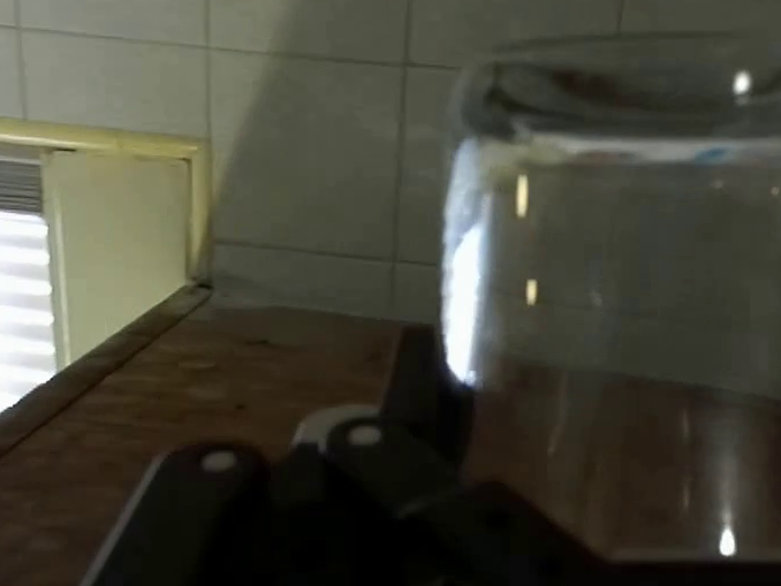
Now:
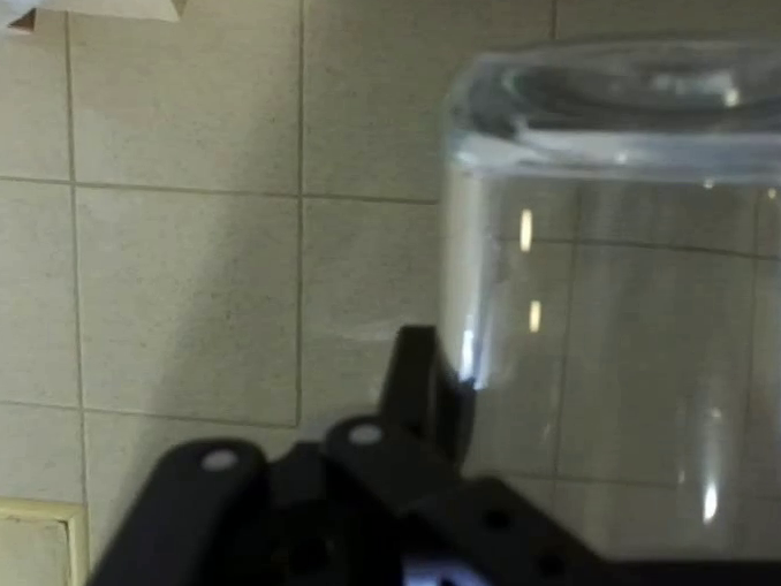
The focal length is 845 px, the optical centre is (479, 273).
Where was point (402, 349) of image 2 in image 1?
on the gripper
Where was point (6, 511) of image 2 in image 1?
[135, 148]
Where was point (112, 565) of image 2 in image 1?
on the gripper
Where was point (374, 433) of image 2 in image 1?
on the gripper
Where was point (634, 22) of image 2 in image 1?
out of view
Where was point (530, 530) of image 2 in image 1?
on the gripper
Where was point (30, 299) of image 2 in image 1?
out of view
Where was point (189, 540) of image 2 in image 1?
on the gripper
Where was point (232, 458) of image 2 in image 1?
on the gripper
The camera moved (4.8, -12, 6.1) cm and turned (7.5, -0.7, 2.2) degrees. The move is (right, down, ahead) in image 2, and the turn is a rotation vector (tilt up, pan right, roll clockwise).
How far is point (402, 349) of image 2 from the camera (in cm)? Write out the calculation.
Same point in image 1: it moves with the camera, so can't triangulate
Depth by eye ≈ 14.8 cm
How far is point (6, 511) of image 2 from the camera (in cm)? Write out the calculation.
Same point in image 1: (135, 148)
Lens distortion: small
With the camera's turn undone = (135, 148) rotated by (-7.5, 0.7, -2.2) degrees = (148, 273)
Parallax in y = 273 - 511 = -238 px
Pixels from centre = 273 - 273 = 0 px
Depth = (focal length × move down - pixels from centre × move ahead) / parallax = (845 × (-12) - 0 × 6.1) / (-238) = (-10140 - 0) / (-238) = -10140 / (-238) = 42.6 cm
